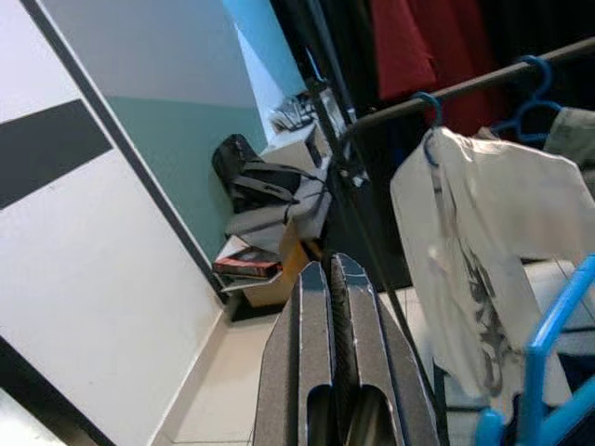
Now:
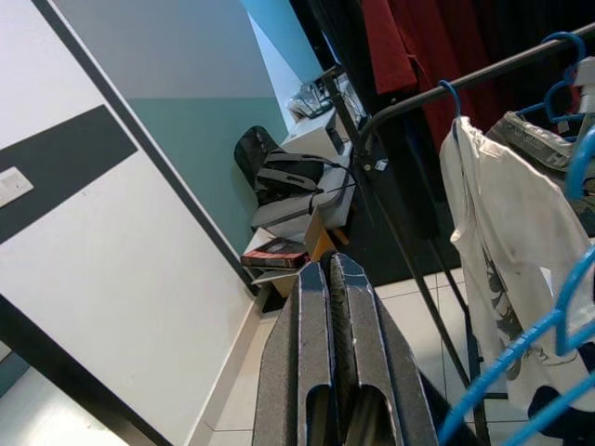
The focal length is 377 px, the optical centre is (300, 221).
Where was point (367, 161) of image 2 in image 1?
[345, 167]
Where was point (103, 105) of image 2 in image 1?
[79, 99]
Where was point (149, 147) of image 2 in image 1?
[124, 145]
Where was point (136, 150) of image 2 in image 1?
[110, 147]
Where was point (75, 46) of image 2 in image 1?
[54, 38]
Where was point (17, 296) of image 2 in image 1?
out of view
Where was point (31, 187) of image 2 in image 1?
out of view
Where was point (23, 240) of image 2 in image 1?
out of view
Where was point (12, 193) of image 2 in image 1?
out of view
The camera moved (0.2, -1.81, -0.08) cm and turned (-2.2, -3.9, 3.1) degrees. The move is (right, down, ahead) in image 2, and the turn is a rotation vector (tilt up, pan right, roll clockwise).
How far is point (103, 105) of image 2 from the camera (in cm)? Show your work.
In image 1: (79, 99)
Lens distortion: small
Corrected for the turn = (79, 99) rotated by (2.2, 3.9, -3.1) degrees = (103, 99)
Parallax in y = 99 − 105 = -6 px, too small to triangulate
Depth by eye ≈ 131.8 cm
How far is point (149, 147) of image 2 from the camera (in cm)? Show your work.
In image 1: (124, 145)
Lens distortion: small
Corrected for the turn = (124, 145) rotated by (2.2, 3.9, -3.1) degrees = (149, 141)
Parallax in y = 141 − 147 = -6 px, too small to triangulate
Depth by eye ≈ 145.9 cm
